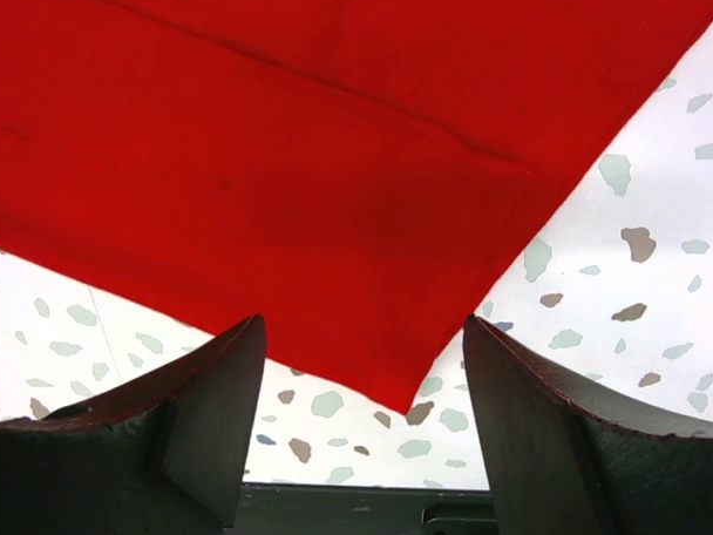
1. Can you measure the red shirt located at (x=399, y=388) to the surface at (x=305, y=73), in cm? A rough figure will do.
Close to 15 centimetres.
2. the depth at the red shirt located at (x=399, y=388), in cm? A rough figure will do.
About 24 centimetres.
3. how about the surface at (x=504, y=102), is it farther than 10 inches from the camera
Nope.
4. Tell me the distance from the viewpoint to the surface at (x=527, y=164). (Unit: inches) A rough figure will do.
Close to 7 inches.
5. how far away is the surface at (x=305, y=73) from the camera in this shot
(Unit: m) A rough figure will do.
About 0.17 metres from the camera.
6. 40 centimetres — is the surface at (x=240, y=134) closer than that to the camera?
Yep.
